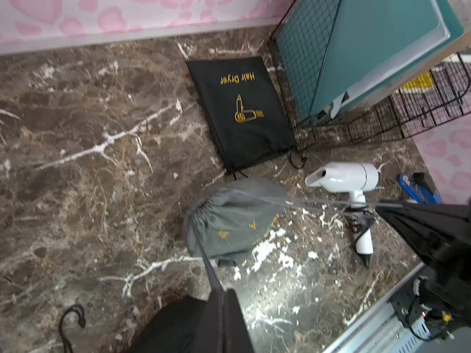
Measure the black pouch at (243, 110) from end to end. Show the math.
Real span: about 23.2 cm
Edges: (225, 59), (262, 161)
Apparent span = sqrt((262 - 225)^2 + (161 - 59)^2) = 109 px
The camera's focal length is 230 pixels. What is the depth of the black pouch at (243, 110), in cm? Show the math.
Depth = focal length * real span / apparent span = 230 * 23.2 / 109 = 49.0 cm
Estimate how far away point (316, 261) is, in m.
0.51
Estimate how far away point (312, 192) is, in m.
0.55
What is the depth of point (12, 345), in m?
0.32
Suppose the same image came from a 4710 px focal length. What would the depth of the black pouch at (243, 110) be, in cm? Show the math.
Depth = focal length * real span / apparent span = 4710 * 23.2 / 109 = 1002.5 cm
